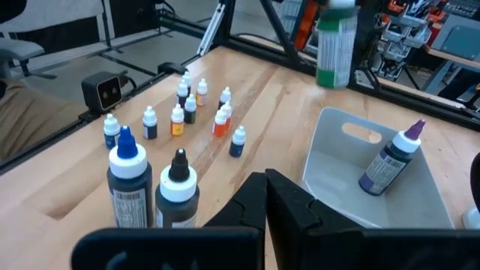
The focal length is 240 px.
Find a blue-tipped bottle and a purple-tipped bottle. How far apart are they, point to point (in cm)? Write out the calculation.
Blue-tipped bottle: pixel (129, 172), depth ≈ 18.6 cm
Purple-tipped bottle: pixel (392, 160), depth ≈ 30.3 cm
Offset across the image ≈ 27.6 cm
Depth offset = 30.3 - 18.6 = 11.7 cm
Straight-line distance = √(offset across the image² + depth offset²) = √(27.6² + 11.7²) = 30.0 cm
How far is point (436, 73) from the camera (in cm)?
212.4
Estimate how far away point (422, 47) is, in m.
1.85
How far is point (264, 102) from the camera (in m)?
0.50
